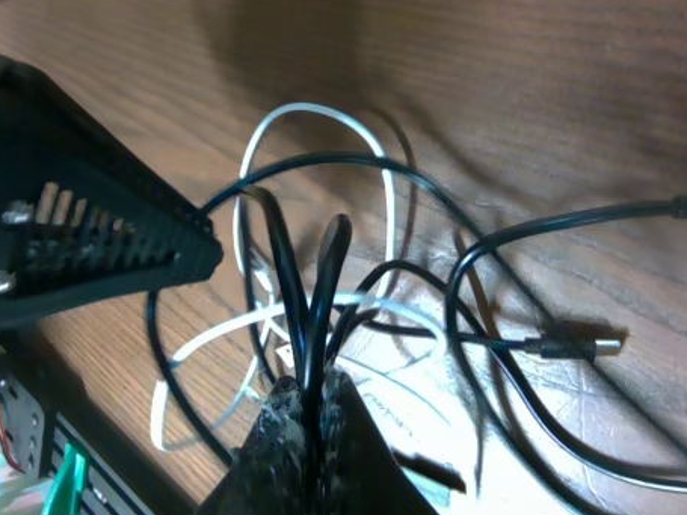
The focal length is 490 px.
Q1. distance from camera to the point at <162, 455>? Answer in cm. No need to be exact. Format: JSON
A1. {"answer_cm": 30}

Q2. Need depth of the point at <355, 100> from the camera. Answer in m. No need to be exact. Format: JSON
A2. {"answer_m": 0.20}

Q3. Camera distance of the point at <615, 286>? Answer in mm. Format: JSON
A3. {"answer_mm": 161}

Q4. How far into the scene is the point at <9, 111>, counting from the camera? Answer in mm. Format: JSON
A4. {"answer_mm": 109}

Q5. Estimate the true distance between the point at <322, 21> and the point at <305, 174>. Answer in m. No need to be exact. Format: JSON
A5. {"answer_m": 0.06}

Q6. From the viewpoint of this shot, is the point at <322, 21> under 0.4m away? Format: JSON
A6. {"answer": true}

